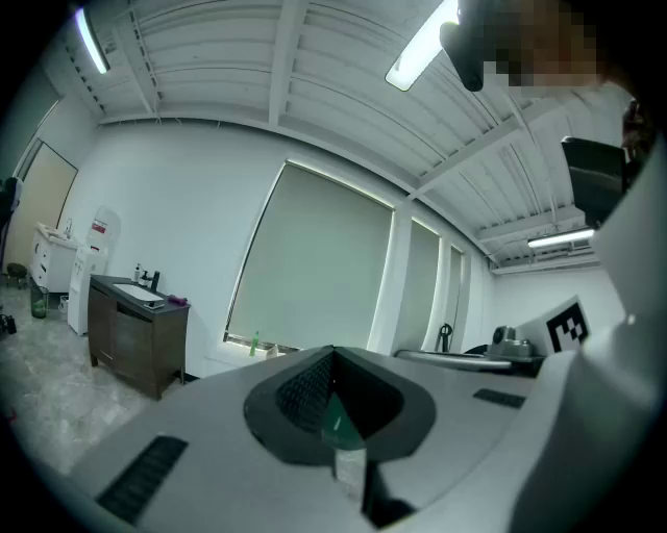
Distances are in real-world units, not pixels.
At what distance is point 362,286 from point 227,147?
2.259 metres

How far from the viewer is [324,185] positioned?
181.0cm

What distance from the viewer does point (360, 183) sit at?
184.9cm

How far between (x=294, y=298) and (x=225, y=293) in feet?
2.142

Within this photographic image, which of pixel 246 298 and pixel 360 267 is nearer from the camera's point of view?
pixel 246 298

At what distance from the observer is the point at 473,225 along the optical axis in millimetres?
2278

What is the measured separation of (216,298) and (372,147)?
7.672 ft

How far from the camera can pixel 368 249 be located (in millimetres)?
1905

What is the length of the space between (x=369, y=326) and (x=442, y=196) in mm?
2171

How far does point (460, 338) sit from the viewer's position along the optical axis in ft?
7.112

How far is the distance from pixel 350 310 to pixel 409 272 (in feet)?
3.236

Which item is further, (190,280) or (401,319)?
(401,319)

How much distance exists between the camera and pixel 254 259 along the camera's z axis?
148.0 cm

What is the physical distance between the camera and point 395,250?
6.203 ft

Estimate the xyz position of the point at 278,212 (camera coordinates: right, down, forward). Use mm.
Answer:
(-588, -593, 1602)

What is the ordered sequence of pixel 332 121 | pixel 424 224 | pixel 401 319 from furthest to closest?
1. pixel 424 224
2. pixel 401 319
3. pixel 332 121

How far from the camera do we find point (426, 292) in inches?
83.06

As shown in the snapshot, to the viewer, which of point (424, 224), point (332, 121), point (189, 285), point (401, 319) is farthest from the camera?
point (424, 224)

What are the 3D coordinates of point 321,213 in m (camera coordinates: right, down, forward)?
(-0.134, -0.619, 1.756)

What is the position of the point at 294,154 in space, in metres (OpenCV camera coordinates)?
(-0.446, -1.306, 1.559)

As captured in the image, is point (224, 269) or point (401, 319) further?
point (401, 319)

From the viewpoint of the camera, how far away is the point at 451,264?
2.443 meters

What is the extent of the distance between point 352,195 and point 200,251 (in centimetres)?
181.3
